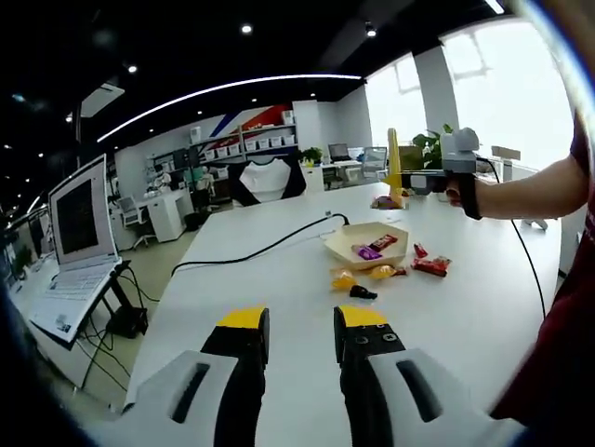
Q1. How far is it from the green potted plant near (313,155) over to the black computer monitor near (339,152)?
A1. Around 477 millimetres

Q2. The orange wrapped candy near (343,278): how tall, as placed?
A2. Around 24 millimetres

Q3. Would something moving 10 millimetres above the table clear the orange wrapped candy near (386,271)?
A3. No

